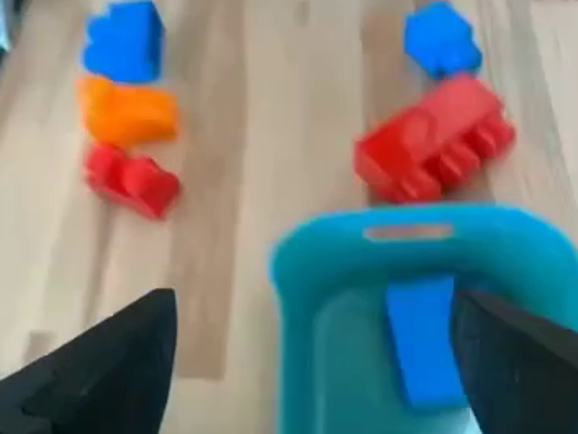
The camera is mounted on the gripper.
> Is the blue brick @ (123,31) lost if only the left half of the frame is kept?
Options: no | yes
no
> From the camera's view, can you rule out the blue brick @ (123,31) being to the left of the red block @ (423,153)?
Options: yes | no
no
> If fog creeps into the image from the top edge, which of the red block @ (423,153) or the blue block @ (418,298) is swallowed first?
Options: the blue block | the red block
the red block
> Is the list [the blue block @ (418,298), the orange block @ (128,110)] already sorted by image x from largest to smallest, with x growing rightward?
Options: no | yes
yes
> Turning the camera which way, right or left, would fail to move the blue block @ (418,298) toward the centre of the frame?
Options: left | right
left
> If the gripper swept sideways toward the orange block @ (128,110), which of its sides, right or left, would the gripper reach first, as seen from the camera?
Options: left | right
right
